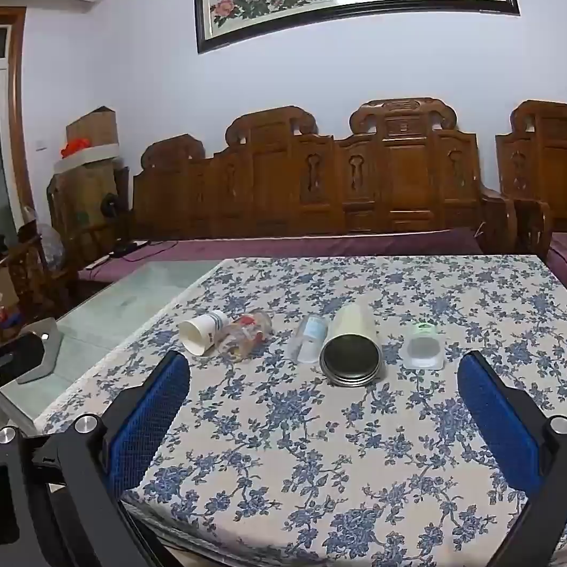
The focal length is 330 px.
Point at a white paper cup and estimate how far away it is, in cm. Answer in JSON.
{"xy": [198, 333], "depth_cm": 55.4}
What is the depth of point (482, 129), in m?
1.37
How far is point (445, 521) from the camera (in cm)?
23.9
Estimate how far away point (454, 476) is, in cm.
29.1
